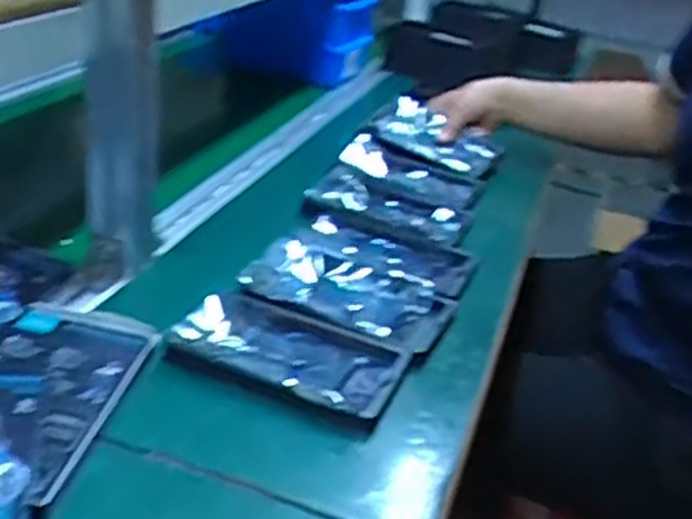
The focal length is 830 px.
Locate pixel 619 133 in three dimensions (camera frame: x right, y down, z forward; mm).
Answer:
(372, -171, 1134)

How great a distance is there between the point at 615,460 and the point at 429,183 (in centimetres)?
35.7

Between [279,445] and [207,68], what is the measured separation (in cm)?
100.4

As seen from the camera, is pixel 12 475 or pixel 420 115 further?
pixel 420 115

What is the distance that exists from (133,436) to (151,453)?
17mm

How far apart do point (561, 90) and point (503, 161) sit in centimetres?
20.9

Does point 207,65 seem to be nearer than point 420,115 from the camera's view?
No

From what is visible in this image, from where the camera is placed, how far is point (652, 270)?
900 mm

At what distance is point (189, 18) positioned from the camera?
1392mm

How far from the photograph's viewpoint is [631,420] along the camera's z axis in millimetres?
827

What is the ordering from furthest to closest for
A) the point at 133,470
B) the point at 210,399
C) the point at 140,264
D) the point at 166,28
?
the point at 166,28 > the point at 140,264 > the point at 210,399 > the point at 133,470

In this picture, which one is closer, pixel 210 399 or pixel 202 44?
pixel 210 399

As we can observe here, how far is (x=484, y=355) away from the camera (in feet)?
2.144

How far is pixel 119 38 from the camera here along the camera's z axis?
0.605m

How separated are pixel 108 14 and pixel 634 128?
73.2 centimetres

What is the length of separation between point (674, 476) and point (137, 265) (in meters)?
0.555

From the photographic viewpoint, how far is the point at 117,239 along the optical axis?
26.70 inches

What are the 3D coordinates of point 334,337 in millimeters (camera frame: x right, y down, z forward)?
(-9, 59, 636)

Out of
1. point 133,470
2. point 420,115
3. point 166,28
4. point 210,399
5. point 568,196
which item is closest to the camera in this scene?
point 133,470

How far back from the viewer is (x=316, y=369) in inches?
23.63

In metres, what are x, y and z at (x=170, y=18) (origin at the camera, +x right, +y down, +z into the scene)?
(-0.298, -0.408, 1.414)

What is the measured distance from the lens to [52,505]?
0.452 m

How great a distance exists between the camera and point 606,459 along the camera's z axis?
2.806ft
